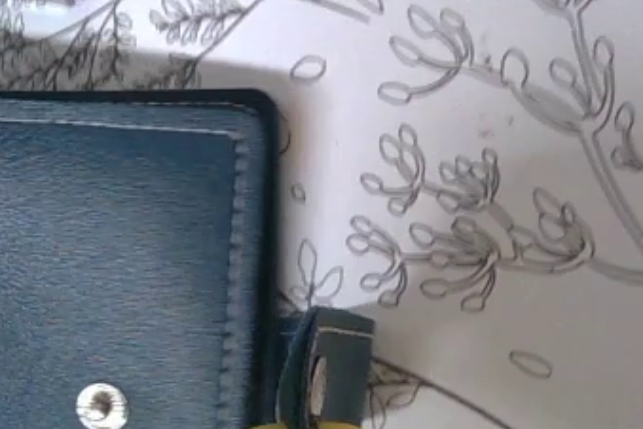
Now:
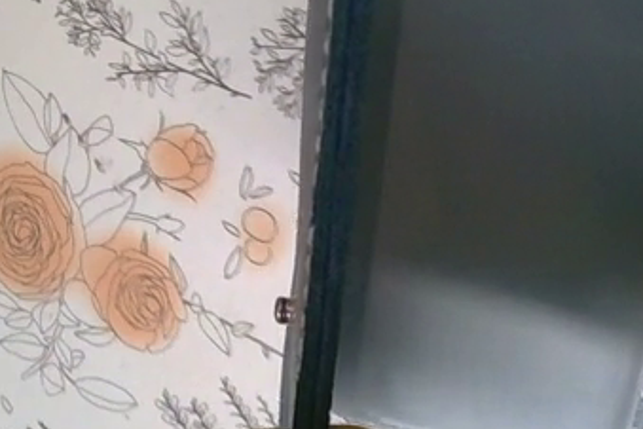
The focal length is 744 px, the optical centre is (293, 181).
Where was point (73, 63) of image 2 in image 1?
out of view
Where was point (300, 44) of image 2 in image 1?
out of view
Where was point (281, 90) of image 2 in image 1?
out of view
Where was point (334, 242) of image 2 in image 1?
moved
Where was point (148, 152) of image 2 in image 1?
out of view
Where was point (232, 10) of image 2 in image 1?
out of view
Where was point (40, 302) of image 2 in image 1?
out of view
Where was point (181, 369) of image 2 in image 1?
out of view
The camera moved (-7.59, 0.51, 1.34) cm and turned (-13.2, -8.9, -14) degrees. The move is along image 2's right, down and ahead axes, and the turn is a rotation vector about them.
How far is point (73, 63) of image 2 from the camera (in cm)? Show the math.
Same point in image 1: out of view, so can't triangulate
Depth ~ 18.9 cm
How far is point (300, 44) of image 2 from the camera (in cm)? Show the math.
Same point in image 1: out of view, so can't triangulate
Depth ~ 16.1 cm
